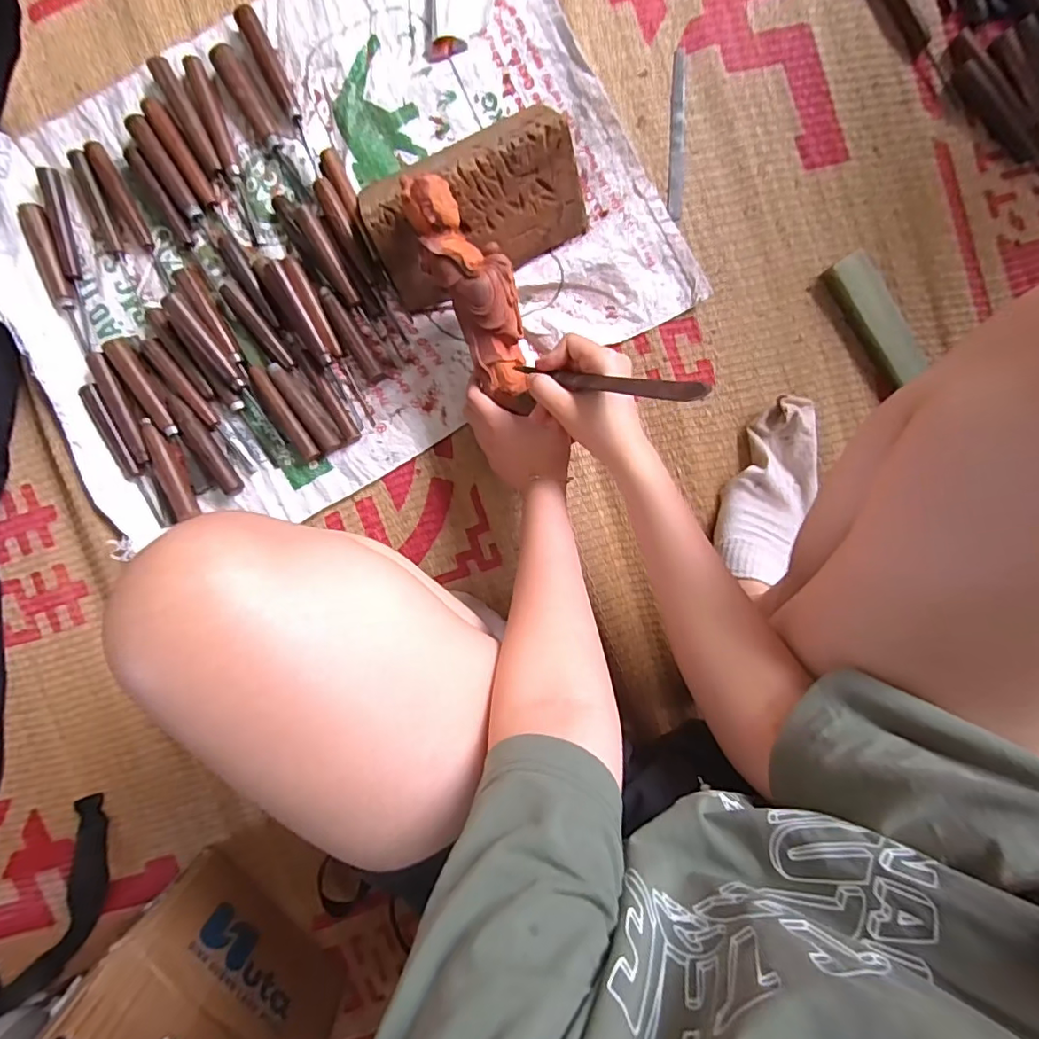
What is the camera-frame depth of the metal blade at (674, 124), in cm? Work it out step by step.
Edges: (680, 47), (674, 221)
Physical span parallel to the image plane ≈ 17.9 cm
Span in pixels = √((680 − 674)² + (221 − 47)²) = 174 px
Focal length ≈ 530 px
Depth = focal length × physical span ÷ span in pixels = 530 × 17.9 ÷ 174 = 54.5 cm
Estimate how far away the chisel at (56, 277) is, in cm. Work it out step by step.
Edges: (26, 203), (84, 353)
Physical span parallel to the image plane ≈ 16.8 cm
Span in pixels = √((84 − 26)² + (353 − 203)²) = 161 px
Depth = focal length × physical span ÷ span in pixels = 530 × 16.8 ÷ 161 = 55.3 cm
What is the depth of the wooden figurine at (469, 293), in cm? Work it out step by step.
Edges: (417, 174), (529, 413)
Physical span parallel to the image plane ≈ 23.7 cm
Span in pixels = √((529 − 417)² + (413 − 174)²) = 264 px
Depth = focal length × physical span ÷ span in pixels = 530 × 23.7 ÷ 264 = 47.6 cm
